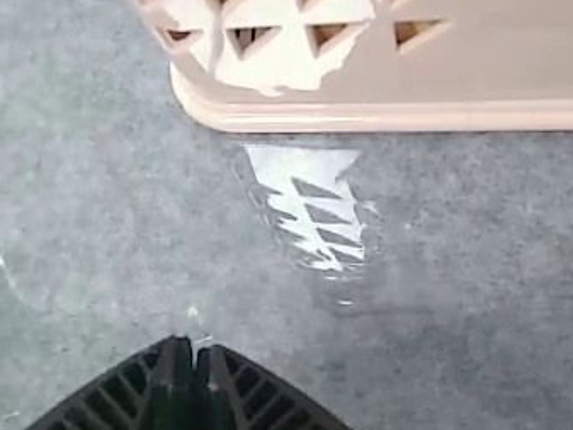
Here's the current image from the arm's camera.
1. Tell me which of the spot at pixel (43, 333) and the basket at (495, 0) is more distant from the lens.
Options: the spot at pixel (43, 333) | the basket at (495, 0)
the spot at pixel (43, 333)
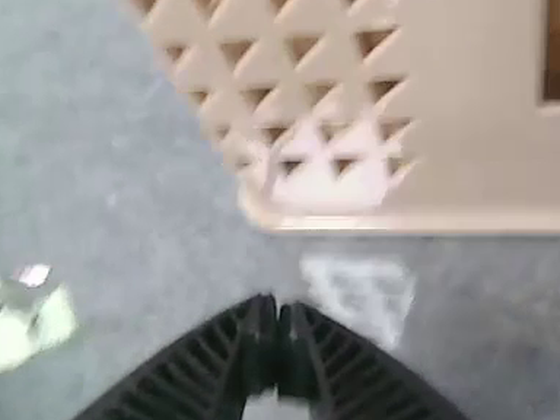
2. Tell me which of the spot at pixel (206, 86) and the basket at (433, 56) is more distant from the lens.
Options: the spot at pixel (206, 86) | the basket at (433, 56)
the spot at pixel (206, 86)
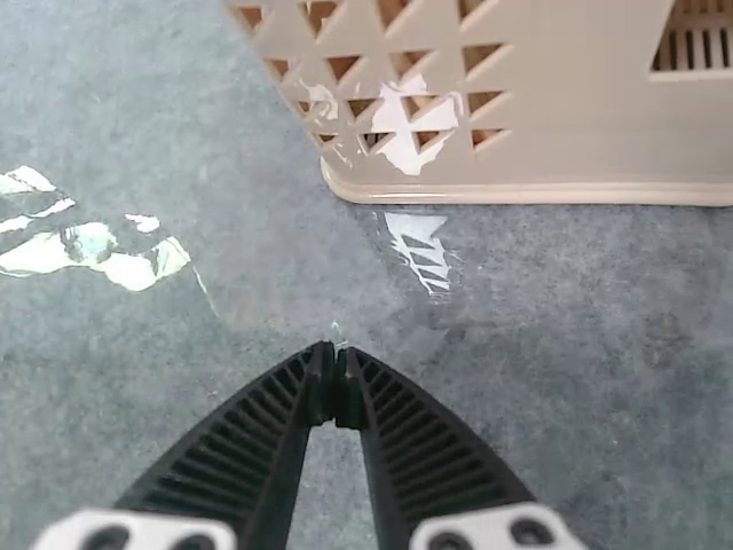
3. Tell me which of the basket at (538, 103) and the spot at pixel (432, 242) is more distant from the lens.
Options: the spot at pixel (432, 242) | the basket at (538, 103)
the spot at pixel (432, 242)
